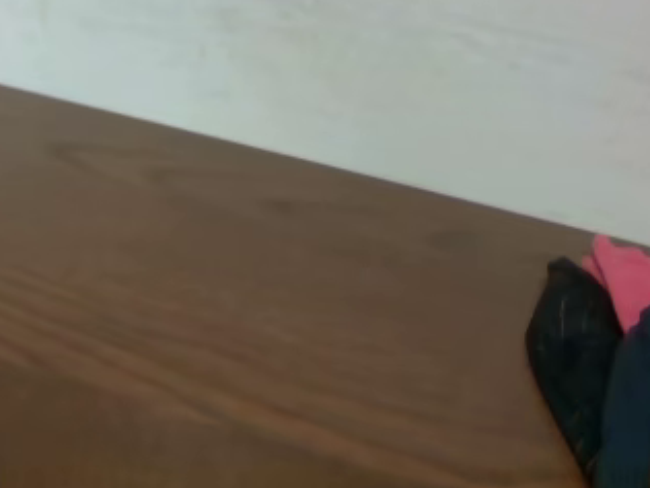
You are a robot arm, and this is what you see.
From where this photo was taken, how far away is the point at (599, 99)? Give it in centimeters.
It's 55.9 centimeters away.
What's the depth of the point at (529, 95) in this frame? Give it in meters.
The camera is 0.569 meters from the point at (529, 95).
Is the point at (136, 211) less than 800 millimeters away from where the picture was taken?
Yes
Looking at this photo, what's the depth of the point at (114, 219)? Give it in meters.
I'd estimate 0.481 meters.
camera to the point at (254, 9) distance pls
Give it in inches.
I'd estimate 23.0 inches.
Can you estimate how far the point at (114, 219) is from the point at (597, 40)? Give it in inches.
15.9 inches or so.
